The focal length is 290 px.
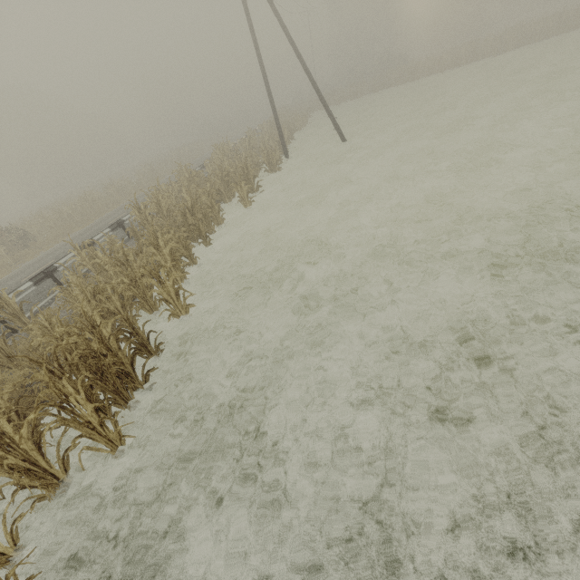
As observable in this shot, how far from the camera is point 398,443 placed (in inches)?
141

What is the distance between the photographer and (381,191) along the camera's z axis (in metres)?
10.4

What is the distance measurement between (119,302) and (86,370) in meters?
2.40

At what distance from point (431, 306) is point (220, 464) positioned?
430cm

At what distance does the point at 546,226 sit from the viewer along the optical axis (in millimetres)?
6133

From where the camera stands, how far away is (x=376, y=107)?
29.4 metres

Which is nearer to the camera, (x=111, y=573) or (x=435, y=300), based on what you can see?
(x=111, y=573)

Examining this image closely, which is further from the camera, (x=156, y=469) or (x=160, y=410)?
(x=160, y=410)

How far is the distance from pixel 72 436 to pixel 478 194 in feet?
36.2

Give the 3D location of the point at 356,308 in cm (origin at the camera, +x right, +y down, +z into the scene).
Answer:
(133, 37, 580)

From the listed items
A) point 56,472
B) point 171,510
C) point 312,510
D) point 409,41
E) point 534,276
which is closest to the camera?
point 312,510

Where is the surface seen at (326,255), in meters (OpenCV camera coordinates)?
(1.00, -0.95, 7.90)

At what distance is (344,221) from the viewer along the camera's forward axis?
30.6 ft

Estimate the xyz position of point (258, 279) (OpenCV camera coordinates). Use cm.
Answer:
(-85, -28, 788)

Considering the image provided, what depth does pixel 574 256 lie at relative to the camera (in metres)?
5.21

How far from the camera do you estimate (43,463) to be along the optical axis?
4023 millimetres

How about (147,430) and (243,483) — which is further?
(147,430)

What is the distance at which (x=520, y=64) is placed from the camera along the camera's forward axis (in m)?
22.2

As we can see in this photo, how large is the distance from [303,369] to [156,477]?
2.64 meters

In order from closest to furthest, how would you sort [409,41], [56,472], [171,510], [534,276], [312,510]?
[312,510] < [171,510] < [56,472] < [534,276] < [409,41]

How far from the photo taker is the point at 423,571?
2654 mm
